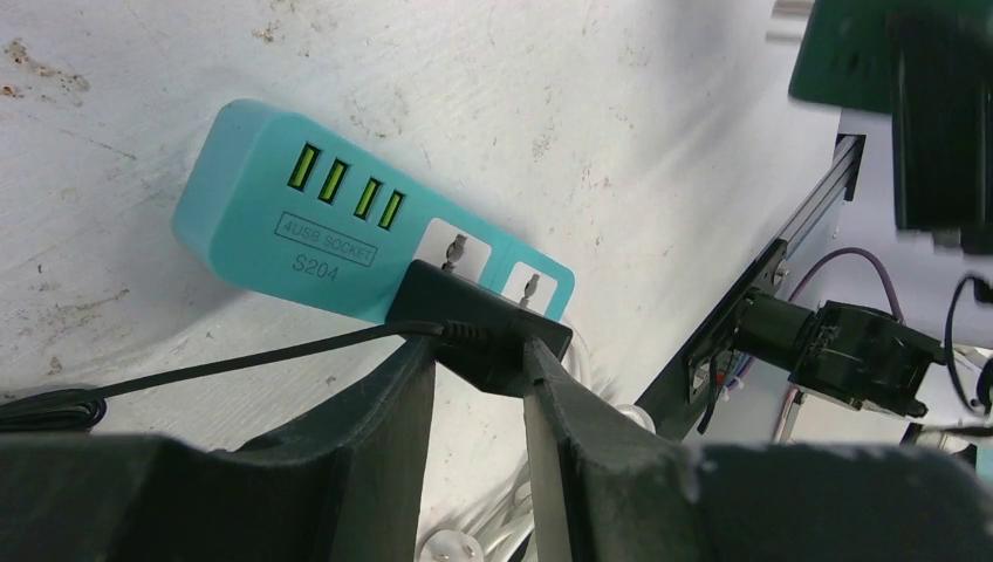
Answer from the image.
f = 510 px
(1) Seen in this image, does the gripper lie right or left of the teal power strip located at (305,221)?
Solution: Right
(2) How far should the black adapter located at (439,297) move left/right, up/down and forward/back, in the camera's frame, to reach where the teal power strip located at (305,221) is?
Solution: 3.5 cm left / 2.1 cm up / 2.2 cm back
